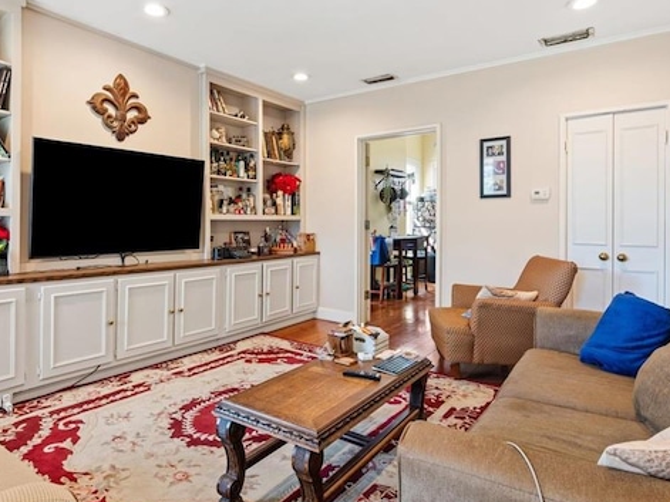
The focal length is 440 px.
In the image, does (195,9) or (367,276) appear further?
(367,276)

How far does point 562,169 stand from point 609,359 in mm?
2164

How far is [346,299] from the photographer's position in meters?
5.23

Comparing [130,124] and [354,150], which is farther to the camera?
[354,150]

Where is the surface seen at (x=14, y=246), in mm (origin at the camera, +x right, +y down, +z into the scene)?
(-2137, -27, 2771)

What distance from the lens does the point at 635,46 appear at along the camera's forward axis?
3671 mm

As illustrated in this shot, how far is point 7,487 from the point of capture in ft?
3.91

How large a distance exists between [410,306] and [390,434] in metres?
4.23

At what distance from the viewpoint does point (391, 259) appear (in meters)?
7.11

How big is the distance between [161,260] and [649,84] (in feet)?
13.8

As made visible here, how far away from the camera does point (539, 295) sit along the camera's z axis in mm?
3556

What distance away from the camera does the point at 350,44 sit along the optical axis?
12.1 feet

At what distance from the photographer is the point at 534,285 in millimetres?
3661

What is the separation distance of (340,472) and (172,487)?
0.75 meters

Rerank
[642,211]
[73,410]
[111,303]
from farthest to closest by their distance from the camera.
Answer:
1. [642,211]
2. [111,303]
3. [73,410]

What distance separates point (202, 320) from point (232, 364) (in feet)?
1.77

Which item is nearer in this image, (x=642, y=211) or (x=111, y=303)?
(x=111, y=303)

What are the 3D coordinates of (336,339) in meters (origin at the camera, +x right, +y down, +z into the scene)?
(0.00, 0.48, 2.45)

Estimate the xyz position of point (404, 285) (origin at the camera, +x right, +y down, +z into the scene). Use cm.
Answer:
(112, 55, 753)

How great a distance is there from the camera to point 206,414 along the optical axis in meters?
2.66

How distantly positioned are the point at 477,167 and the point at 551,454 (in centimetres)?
357

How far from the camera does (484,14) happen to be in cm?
322

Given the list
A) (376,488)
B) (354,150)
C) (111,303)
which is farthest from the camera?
(354,150)
